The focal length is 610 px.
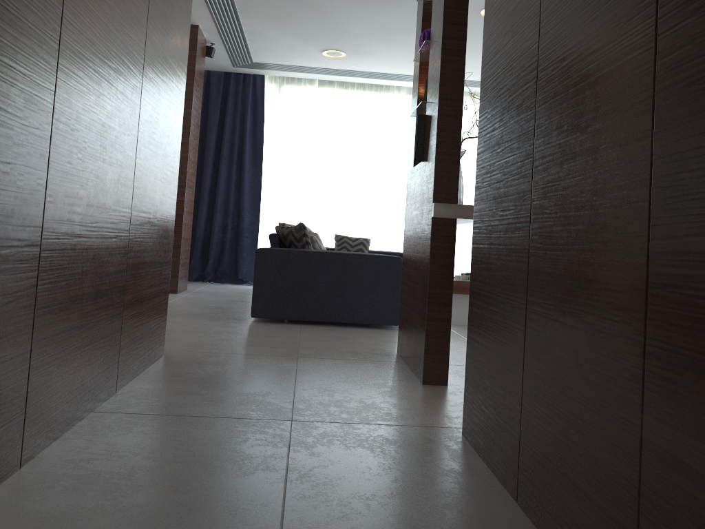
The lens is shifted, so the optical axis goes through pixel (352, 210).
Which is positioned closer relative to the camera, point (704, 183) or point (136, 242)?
point (704, 183)

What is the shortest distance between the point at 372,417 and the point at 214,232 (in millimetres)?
5539

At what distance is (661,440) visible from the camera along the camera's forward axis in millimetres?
856

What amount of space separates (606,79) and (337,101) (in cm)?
664

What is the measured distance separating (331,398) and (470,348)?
627 mm

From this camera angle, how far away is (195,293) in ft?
19.2

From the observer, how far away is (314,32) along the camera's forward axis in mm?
5785

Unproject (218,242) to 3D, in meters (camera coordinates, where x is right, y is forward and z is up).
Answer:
(-1.61, 7.33, -0.39)

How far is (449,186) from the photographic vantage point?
259cm

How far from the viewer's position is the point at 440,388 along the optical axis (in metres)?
2.49

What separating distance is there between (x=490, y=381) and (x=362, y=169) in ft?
19.7

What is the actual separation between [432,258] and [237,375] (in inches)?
36.9

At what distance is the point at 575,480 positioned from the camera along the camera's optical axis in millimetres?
1107

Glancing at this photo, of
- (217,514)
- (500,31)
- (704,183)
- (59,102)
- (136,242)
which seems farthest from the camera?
(136,242)

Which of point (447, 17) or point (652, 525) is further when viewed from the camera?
point (447, 17)

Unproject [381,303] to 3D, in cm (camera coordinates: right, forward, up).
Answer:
(19, 414, -63)

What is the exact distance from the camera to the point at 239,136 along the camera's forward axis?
7437 millimetres

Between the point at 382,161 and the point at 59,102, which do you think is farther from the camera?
the point at 382,161

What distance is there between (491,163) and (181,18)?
1641 mm

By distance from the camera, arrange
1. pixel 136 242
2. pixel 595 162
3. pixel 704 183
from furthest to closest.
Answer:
pixel 136 242, pixel 595 162, pixel 704 183

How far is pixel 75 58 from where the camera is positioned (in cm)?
155

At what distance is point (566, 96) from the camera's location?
4.15 feet

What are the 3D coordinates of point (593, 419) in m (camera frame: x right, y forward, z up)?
(0.42, 1.06, -0.36)
